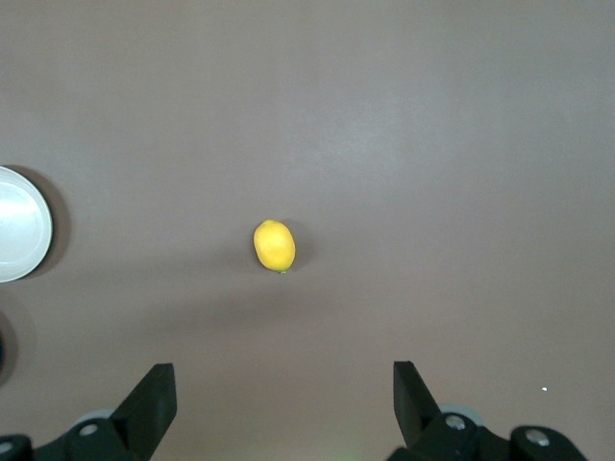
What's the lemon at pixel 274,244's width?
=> 62 mm
